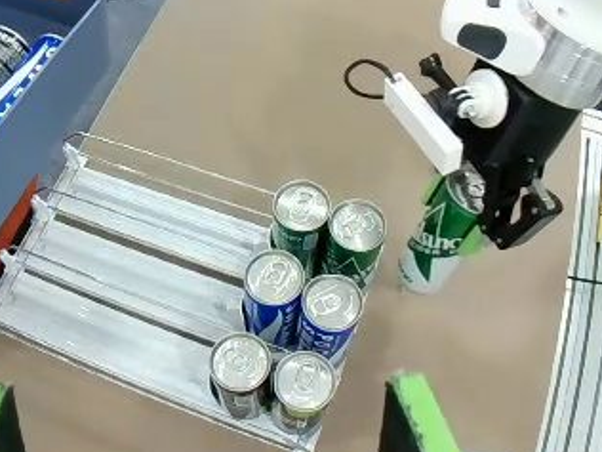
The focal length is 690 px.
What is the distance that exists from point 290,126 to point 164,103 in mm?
161

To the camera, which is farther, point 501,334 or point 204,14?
point 204,14

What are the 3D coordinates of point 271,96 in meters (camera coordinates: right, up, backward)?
(-0.035, 0.162, -0.847)

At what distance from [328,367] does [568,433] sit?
1.378 feet

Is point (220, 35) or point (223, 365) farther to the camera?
point (220, 35)

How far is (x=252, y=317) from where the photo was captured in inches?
23.89

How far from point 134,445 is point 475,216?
387 millimetres

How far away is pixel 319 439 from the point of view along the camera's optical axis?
65.6 cm

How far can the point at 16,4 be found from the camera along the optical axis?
0.611 meters

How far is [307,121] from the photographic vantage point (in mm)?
830

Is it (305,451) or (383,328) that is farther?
(383,328)

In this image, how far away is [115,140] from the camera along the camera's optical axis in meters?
0.802

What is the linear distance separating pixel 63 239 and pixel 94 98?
132.8cm

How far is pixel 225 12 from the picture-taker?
2.991 feet

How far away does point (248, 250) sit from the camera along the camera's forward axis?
0.737 meters

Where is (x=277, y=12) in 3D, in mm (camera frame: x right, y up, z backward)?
(-29, 294, -915)

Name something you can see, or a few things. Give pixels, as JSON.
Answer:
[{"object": "blue-and-white can", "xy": [29, 63]}]

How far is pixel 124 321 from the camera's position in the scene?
691mm
